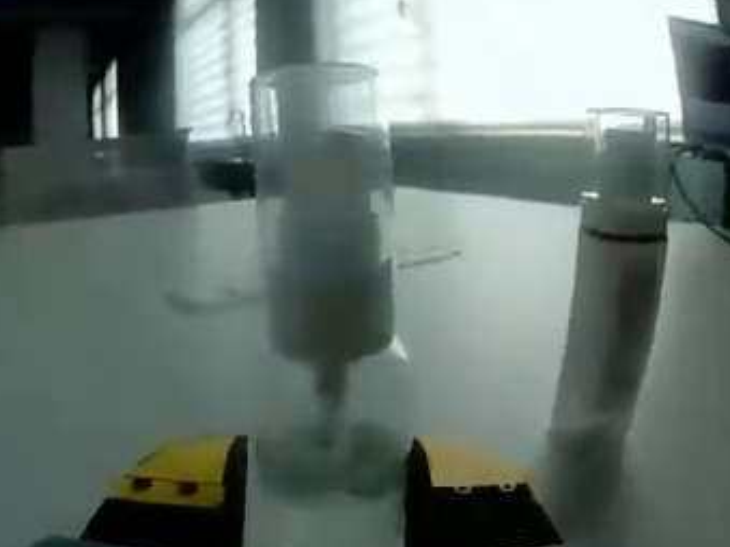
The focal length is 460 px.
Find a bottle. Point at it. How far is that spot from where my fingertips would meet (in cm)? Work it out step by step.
Where the fingertips would meet: at (295, 424), depth: about 12.4 cm
Bottle: at (332, 440), depth: about 8.5 cm
Ahead = object depth - fingertip depth = 8.5 - 12.4 = -3.9 cm
Right of the fingertips: about 0.8 cm
Down from the fingertips: about -1.3 cm
Distance = sqrt(ahead^2 + right^2 + down^2) = sqrt((-3.9)^2 + 0.8^2 + (-1.3)^2) = 4.2 cm
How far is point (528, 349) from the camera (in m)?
0.222
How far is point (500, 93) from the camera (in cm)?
131.7
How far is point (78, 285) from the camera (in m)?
0.371
